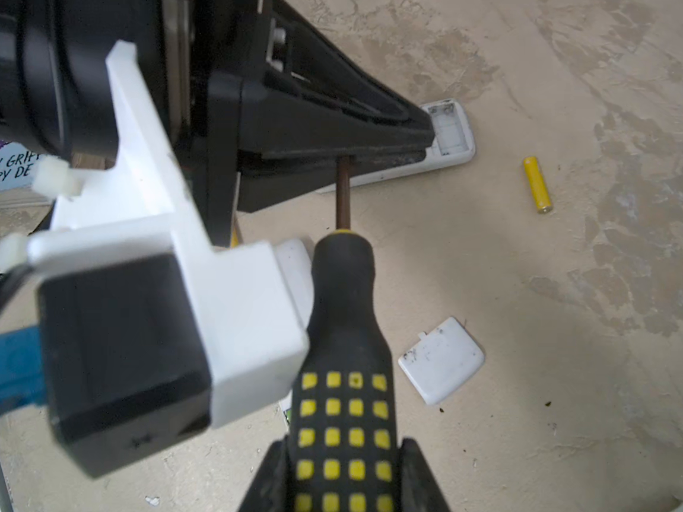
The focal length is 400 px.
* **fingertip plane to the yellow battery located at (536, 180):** 22.5 cm.
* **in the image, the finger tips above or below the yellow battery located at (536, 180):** Below.
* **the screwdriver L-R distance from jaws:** 0.1 cm to the right.
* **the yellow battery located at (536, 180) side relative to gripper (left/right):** Right.
